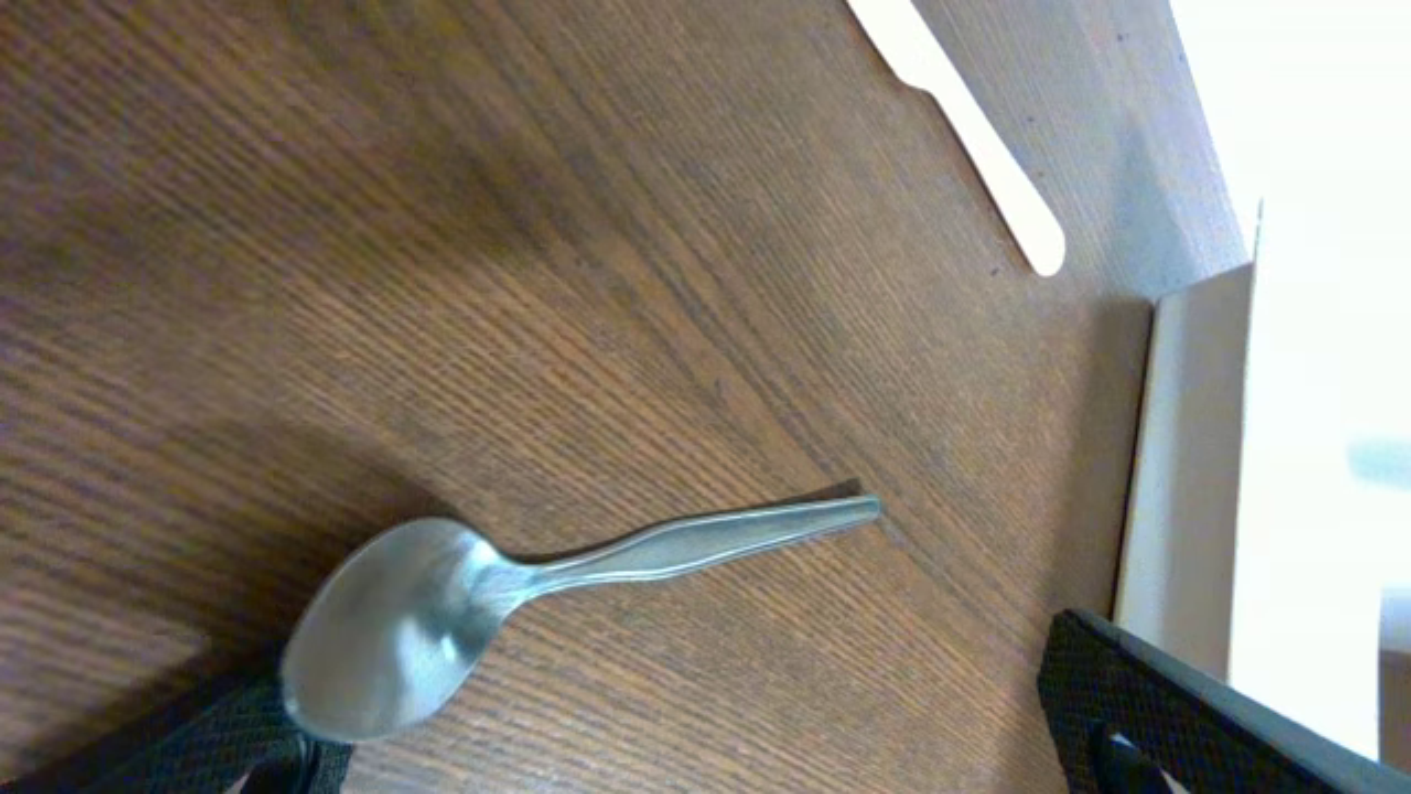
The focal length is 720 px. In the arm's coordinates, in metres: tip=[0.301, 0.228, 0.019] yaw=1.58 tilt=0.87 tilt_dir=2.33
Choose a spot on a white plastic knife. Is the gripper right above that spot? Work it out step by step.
White plastic knife: pixel (909, 51)
Going straight down, the gripper lands at: (560, 608)
Gap right in the image ≈ 0.107 m
Gap up in the image ≈ 0.145 m
Image right, in the arm's axes = (cos(yaw), sin(yaw)) = (cos(1.58), sin(1.58)) = (-0.009, 1.000)
Image up, in the arm's axes = (-sin(yaw), cos(yaw)) = (-1.000, -0.009)
Move = gap right × image right + gap up × image up = 0.107 × (-0.009, 1.000) + 0.145 × (-1.000, -0.009) = (-0.146, 0.106) m
New position = tip + move = (0.301, 0.228) + (-0.146, 0.106) = (0.155, 0.334) m
Length of the move = √((-0.146)² + 0.106²) = 0.180 m
Lined up (within 0.02 m)? 0.180 ≥ 0.02, so no
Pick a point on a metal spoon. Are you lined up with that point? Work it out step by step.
Metal spoon: pixel (408, 609)
Going straight down, the gripper lands at: (560, 608)
Gap right in the image ≈ -0.029 m
Gap up in the image ≈ 0.005 m
Image right, in the arm's axes = (cos(yaw), sin(yaw)) = (cos(1.58), sin(1.58)) = (-0.009, 1.000)
Image up, in the arm's axes = (-sin(yaw), cos(yaw)) = (-1.000, -0.009)
Move = gap right × image right + gap up × image up = -0.029 × (-0.009, 1.000) + 0.005 × (-1.000, -0.009) = (-0.005, -0.029) m
New position = tip + move = (0.301, 0.228) + (-0.005, -0.029) = (0.296, 0.199) m
Length of the move = √((-0.005)² + (-0.029)²) = 0.029 m
Lined up (within 0.02 m)? 0.029 ≥ 0.02, so no
